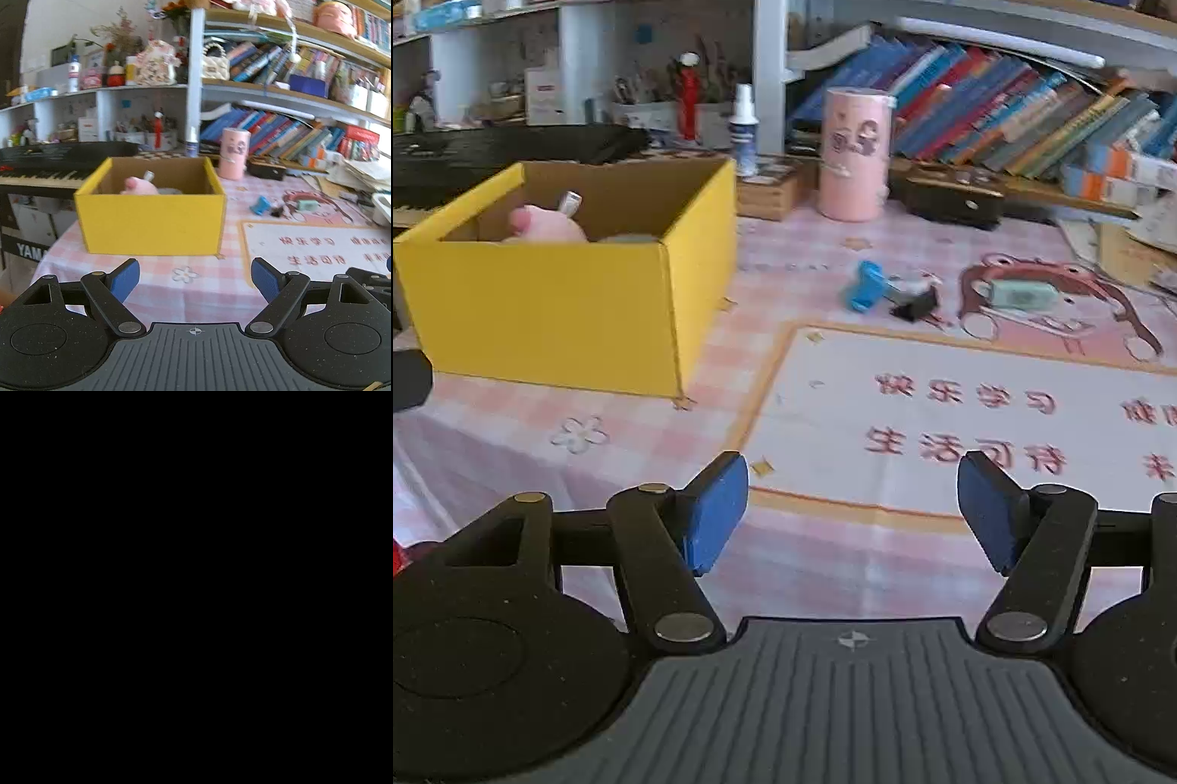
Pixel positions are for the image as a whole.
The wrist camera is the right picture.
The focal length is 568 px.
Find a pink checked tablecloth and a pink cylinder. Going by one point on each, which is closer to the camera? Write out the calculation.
Pink checked tablecloth: pixel (492, 432), depth ≈ 32.6 cm
Pink cylinder: pixel (855, 154), depth ≈ 64.5 cm
Depths: 32.6 < 64.5
Answer: pink checked tablecloth
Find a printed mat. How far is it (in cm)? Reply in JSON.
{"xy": [1023, 432], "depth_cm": 37.1}
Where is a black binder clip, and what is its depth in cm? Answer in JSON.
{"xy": [916, 304], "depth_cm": 48.7}
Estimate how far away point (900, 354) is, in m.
0.44
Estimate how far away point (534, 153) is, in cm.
76.3
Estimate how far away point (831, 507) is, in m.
0.31
